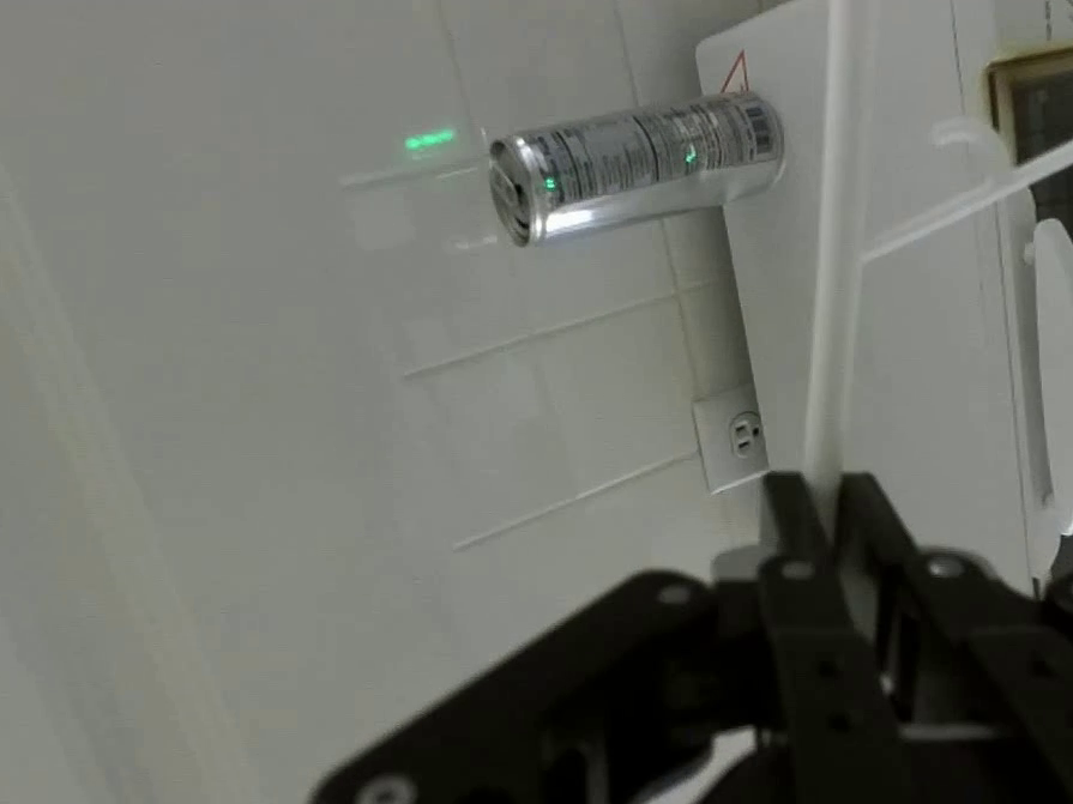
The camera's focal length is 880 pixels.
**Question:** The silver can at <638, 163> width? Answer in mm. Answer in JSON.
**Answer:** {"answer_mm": 57}

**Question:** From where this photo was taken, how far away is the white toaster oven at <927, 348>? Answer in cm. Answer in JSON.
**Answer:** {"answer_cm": 45.2}

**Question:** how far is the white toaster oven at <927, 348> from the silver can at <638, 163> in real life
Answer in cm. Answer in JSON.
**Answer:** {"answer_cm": 17.6}

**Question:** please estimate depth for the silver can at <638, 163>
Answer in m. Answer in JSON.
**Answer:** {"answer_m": 0.453}

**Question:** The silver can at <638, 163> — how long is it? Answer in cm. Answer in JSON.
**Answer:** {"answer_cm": 16.4}

